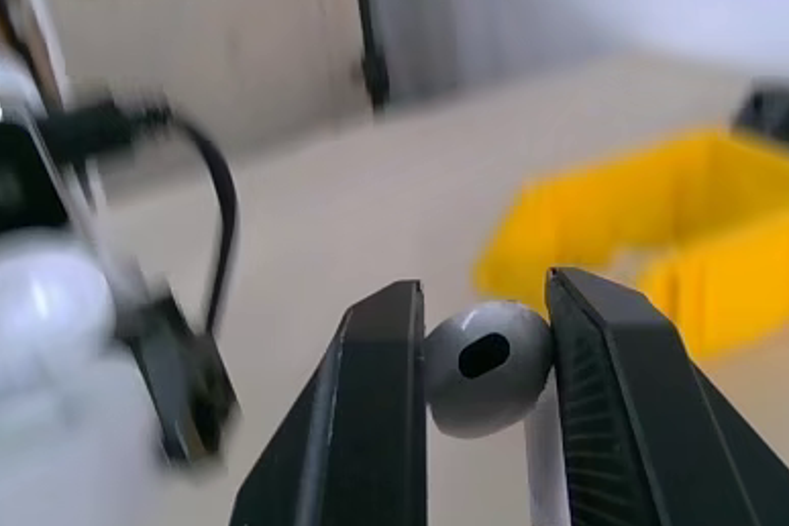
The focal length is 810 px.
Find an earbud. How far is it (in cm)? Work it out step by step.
Position in the image: (490, 351)
Edges: (488, 302), (488, 433)
Apparent size = 433 - 302 = 131 px
True size ≈ 1.6 cm
Depth = focal length × true size / apparent size = 810 × 1.6 / 131 = 9.9 cm
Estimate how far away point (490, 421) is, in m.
0.10
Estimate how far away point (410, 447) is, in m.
0.07
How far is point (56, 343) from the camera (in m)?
0.12
